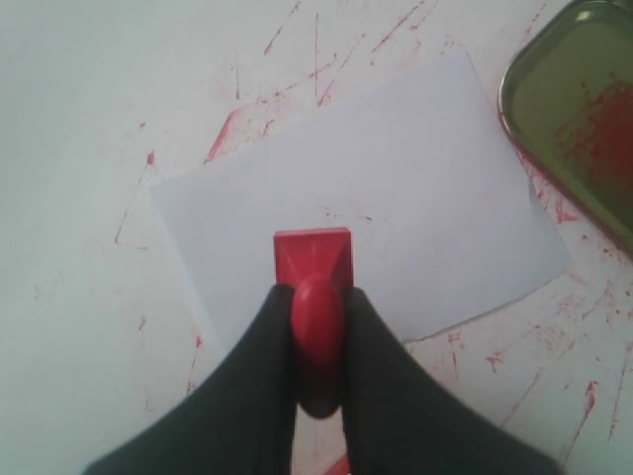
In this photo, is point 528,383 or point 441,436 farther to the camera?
point 528,383

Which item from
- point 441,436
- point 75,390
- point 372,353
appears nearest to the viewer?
point 441,436

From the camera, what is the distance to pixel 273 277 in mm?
205

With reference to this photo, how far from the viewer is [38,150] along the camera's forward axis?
21.0 centimetres

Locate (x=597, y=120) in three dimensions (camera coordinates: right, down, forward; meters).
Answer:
(0.122, -0.042, 0.214)

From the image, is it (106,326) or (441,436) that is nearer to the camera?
(441,436)

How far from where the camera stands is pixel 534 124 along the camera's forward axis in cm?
21.2

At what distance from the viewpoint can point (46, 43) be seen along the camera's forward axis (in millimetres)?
215

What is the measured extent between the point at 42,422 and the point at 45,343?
0.03 meters

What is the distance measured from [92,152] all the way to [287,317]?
14.8 centimetres

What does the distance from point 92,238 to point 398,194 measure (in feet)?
0.43

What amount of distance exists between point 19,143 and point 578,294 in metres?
0.25

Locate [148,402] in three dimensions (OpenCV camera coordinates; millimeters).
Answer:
(-68, 76, 201)

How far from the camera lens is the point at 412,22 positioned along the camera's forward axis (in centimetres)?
21.8

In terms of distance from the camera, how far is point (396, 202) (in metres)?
0.21

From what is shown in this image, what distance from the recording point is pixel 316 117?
0.698 feet

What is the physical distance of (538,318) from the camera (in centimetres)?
20.6

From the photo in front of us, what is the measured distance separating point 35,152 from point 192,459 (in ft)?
0.63

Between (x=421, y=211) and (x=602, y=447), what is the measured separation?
121 mm

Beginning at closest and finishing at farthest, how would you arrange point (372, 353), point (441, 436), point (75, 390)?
point (441, 436)
point (372, 353)
point (75, 390)

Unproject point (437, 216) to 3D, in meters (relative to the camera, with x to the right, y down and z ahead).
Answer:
(0.052, 0.000, 0.209)

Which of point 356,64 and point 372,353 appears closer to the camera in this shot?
point 372,353

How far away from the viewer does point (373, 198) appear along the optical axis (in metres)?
0.21
